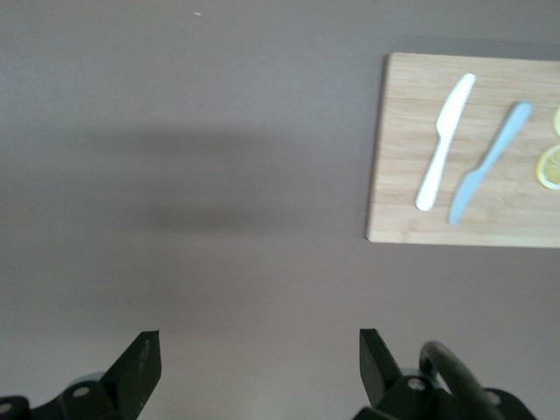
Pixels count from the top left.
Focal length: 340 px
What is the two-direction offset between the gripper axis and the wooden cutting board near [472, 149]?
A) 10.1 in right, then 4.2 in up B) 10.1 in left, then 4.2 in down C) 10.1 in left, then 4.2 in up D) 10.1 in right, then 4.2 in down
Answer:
A
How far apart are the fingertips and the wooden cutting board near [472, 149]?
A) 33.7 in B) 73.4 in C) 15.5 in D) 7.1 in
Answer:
C
